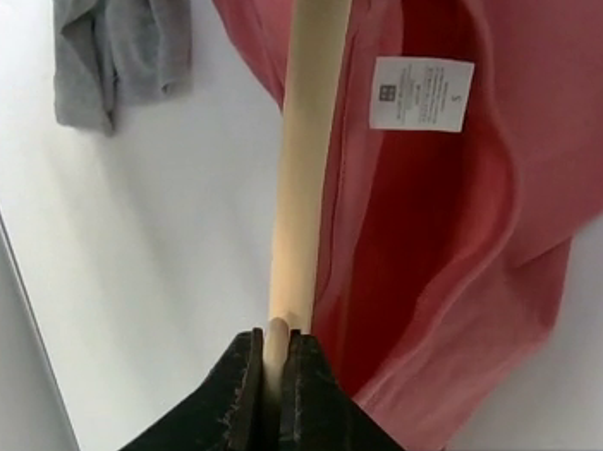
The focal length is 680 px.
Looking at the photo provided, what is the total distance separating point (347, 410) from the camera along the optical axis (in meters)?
0.097

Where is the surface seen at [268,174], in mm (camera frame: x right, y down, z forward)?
(-24, -37, 500)

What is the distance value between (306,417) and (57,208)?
62.2 centimetres

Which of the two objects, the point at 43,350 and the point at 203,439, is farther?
the point at 43,350

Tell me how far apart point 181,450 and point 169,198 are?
49.7 cm

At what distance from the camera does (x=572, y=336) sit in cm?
38.1

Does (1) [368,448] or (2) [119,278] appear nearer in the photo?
(1) [368,448]

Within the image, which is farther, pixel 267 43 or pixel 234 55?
pixel 234 55

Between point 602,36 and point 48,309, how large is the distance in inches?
23.48

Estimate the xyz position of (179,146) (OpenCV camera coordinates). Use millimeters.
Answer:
(-99, -63, 552)

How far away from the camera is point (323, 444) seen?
0.084 meters

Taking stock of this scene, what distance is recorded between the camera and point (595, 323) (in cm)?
37.3

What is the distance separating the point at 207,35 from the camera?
517mm

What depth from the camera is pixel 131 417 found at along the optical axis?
64.5 cm

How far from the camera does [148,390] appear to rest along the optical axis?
623 millimetres

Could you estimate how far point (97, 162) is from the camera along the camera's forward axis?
2.028 ft

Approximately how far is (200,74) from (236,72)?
3.7 cm
